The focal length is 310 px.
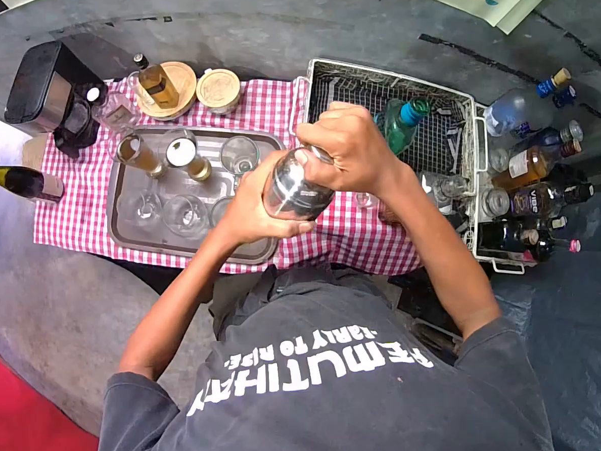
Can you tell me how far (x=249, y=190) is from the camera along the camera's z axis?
14.32 inches

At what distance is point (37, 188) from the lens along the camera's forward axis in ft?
1.822

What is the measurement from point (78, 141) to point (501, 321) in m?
0.941

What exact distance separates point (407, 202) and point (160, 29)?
0.606 m

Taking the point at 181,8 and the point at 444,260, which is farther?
the point at 181,8

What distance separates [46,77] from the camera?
426mm

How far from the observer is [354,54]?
1.954ft

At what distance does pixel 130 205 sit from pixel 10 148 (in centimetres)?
151.5

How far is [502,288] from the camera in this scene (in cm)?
79.3

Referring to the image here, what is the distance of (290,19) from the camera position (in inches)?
19.77

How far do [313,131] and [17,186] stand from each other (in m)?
0.723

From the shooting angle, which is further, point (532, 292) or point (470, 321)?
point (532, 292)

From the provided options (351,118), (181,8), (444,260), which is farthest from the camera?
(181,8)

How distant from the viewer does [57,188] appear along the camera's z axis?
24.28 inches

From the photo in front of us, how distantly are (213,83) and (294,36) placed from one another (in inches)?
8.45

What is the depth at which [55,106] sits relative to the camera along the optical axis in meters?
0.476

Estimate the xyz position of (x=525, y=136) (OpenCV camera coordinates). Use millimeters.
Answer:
(566, -213, 603)

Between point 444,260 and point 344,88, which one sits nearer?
point 444,260

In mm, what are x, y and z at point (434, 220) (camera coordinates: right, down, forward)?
(154, -5, 333)

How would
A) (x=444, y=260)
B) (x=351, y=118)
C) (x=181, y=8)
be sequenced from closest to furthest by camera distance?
1. (x=351, y=118)
2. (x=444, y=260)
3. (x=181, y=8)

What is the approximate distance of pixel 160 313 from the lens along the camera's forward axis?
35.5cm

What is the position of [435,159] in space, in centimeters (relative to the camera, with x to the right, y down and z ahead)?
(33.0, -15.8, 69.7)

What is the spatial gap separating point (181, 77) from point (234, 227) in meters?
0.495
